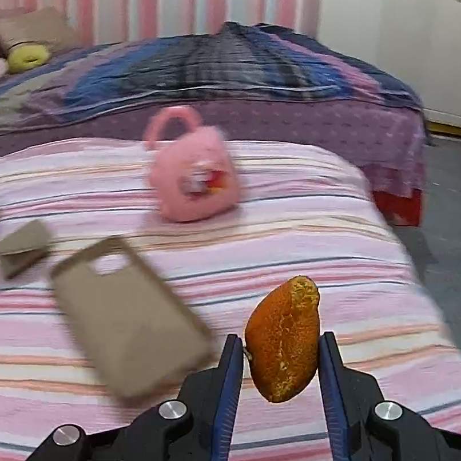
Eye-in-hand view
How wide is the small orange scrap at pixel (283, 326), for grasping purposes, in centimetres? 2.4 centimeters.
